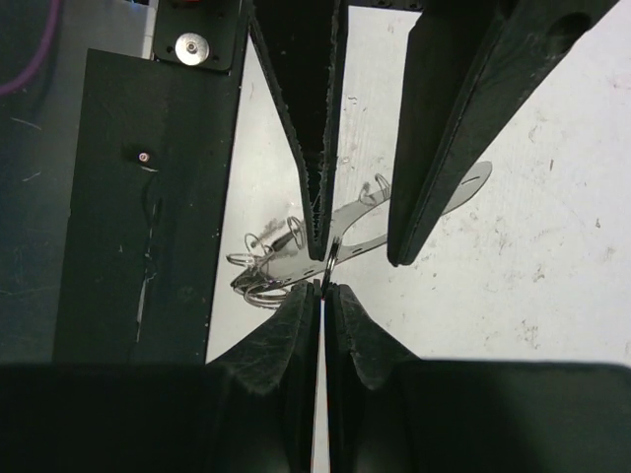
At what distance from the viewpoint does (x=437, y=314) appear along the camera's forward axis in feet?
1.49

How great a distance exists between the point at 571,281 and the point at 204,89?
1.471 feet

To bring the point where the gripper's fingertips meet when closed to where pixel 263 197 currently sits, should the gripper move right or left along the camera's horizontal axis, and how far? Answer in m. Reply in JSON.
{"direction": "left", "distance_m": 0.052}

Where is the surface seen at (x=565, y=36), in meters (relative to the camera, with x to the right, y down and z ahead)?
(0.048, -0.039, 0.080)

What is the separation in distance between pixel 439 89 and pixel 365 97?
34.0cm

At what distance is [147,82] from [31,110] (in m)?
0.10

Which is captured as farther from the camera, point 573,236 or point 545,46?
point 573,236

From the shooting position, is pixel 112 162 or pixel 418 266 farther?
pixel 418 266

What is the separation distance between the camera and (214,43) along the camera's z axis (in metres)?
0.39

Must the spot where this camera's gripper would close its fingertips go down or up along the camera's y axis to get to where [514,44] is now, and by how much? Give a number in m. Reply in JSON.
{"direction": "up", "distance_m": 0.055}

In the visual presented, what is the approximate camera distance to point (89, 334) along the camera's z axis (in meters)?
0.39

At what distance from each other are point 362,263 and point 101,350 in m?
0.26

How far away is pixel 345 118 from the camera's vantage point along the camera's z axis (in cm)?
42.5

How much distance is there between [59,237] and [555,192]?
0.51 meters

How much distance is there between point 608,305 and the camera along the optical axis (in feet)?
1.62

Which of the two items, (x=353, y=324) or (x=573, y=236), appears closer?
(x=353, y=324)

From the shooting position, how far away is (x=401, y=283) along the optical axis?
44.5 centimetres

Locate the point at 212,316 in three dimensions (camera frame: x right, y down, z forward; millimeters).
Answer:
(-98, 77, 412)

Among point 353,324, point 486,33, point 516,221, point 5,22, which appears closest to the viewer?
point 486,33

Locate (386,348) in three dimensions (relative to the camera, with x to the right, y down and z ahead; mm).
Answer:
(15, 23, 86)

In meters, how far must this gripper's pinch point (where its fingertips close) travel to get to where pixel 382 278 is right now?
0.30

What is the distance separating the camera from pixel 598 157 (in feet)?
1.57

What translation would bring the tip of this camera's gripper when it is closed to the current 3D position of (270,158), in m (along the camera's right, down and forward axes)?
(-0.045, -0.093, 0.265)

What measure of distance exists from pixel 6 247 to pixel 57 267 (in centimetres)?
4.4

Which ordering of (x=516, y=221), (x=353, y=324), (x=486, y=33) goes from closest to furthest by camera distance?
(x=486, y=33)
(x=353, y=324)
(x=516, y=221)

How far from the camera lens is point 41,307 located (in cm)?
38.6

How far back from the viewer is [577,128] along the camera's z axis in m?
0.47
